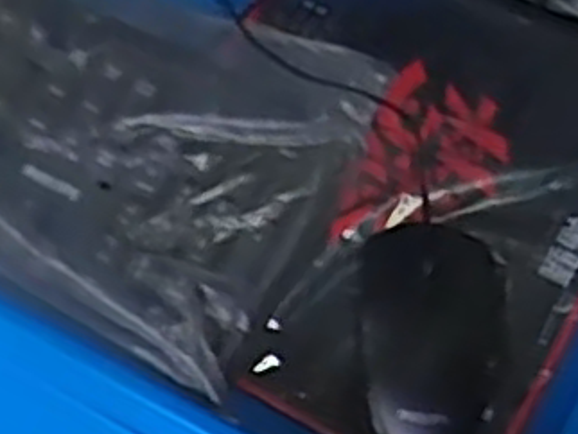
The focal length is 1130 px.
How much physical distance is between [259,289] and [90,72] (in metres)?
0.133

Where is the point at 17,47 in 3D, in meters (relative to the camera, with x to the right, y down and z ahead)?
(-0.131, -0.081, 0.537)

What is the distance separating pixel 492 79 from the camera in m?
0.545

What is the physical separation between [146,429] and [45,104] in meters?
0.159

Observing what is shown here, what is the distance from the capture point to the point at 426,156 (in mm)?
533

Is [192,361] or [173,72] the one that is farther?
[173,72]

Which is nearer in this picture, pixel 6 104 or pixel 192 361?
pixel 192 361

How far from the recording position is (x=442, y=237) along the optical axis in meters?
0.512

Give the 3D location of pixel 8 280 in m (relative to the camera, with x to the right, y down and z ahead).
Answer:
(-0.125, 0.028, 0.498)

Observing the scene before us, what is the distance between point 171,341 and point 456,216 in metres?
0.142

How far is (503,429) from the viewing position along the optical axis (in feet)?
1.604

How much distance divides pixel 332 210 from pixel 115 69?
122 millimetres

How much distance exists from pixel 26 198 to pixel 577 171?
25.4 cm

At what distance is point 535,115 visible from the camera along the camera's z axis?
53.4 centimetres

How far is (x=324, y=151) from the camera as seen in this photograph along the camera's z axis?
1.706ft

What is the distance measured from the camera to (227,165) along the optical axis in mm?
514

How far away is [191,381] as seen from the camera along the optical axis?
48.6 centimetres

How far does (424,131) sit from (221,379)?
0.504ft

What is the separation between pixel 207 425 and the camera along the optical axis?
1.556 feet

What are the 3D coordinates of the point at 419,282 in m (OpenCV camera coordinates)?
(0.057, 0.029, 0.503)

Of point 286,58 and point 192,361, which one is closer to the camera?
point 192,361
